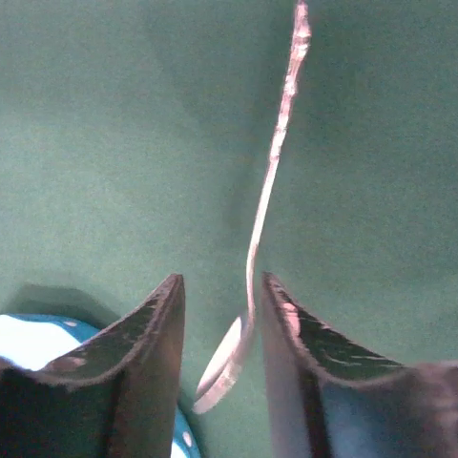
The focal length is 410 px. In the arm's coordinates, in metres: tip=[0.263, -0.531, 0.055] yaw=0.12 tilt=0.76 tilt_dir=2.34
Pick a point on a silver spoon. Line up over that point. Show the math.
Silver spoon: at (224, 367)
Where the gripper would land: (260, 254)
Error right in the picture ≈ -0.019 m
Error up in the picture ≈ -0.064 m
Picture right, in the arm's axes = (cos(yaw), sin(yaw)) = (cos(0.12), sin(0.12)) = (0.993, 0.120)
Picture up, in the arm's axes = (-sin(yaw), cos(yaw)) = (-0.120, 0.993)
Move = error right × picture right + error up × picture up = -0.019 × (0.993, 0.120) + (-0.064) × (-0.120, 0.993) = (-0.011, -0.066) m
Target = tip + move = (0.263, -0.531) + (-0.011, -0.066) = (0.252, -0.597) m
Distance to move = √((-0.011)² + (-0.066)²) = 0.067 m
Lined up already (within 0.02 m)? 0.067 ≥ 0.02, so no
